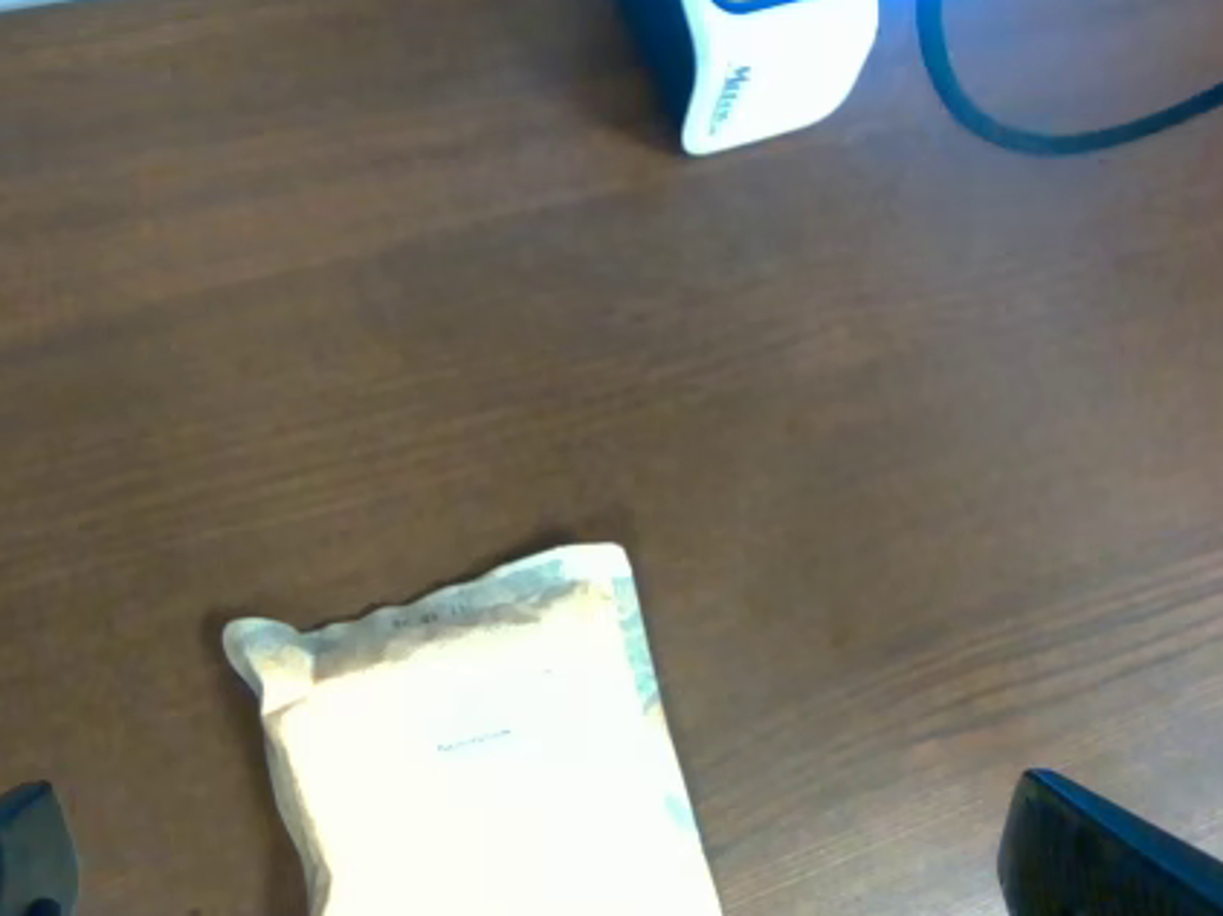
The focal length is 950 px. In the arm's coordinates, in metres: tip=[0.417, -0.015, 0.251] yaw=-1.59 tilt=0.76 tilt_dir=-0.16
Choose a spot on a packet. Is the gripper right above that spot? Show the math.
Packet: at (468, 737)
Spot straight below the gripper: (447, 795)
Gap right in the picture ≈ 0.007 m
Gap up in the picture ≈ 0.019 m
Picture right, in the arm's axes = (cos(yaw), sin(yaw)) = (cos(-1.59), sin(-1.59)) = (-0.019, -1.000)
Picture up, in the arm's axes = (-sin(yaw), cos(yaw)) = (1.000, -0.019)
Move = gap right × picture right + gap up × picture up = 0.007 × (-0.019, -1.000) + 0.019 × (1.000, -0.019) = (0.019, -0.007) m
Goal = tip + move = (0.417, -0.015) + (0.019, -0.007) = (0.436, -0.022) m
Distance to move = √(0.019² + (-0.007)²) = 0.02025 m
Lined up (within 0.02 m)? 0.02025 ≥ 0.02, so no
